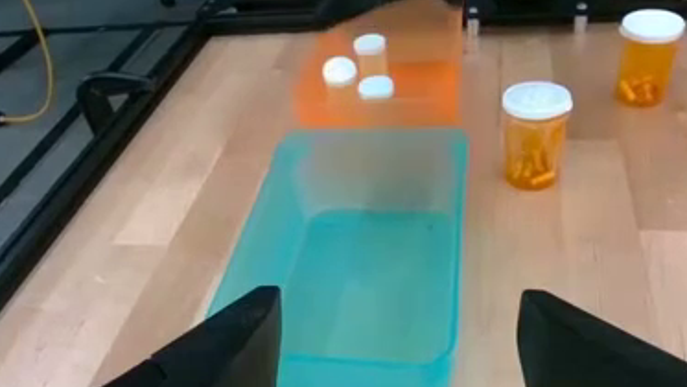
1. what is distance of point (302, 91) to the camera
(Unit: centimetres)
47.1
2. Need depth of point (126, 70) from the camera. (Unit: centimetres)
257.1
3. Guess how far point (148, 8) is from the lens. (Unit: centimetres)
308.2
4. I'm wondering how far point (269, 199) is from point (133, 50). (Unit: centimetres)
256.0
5. What is the distance between the camera and point (269, 199)? (Unit: centimetres)
38.5
6. How far is it from point (148, 8) over to point (126, 70)? (Unit: centimetres)
66.7
7. Give me the range from the camera to point (363, 225). (Unit: centimetres)
43.3
8. What's the z-distance of point (133, 50) from the camera? (Unit: centimetres)
269.7
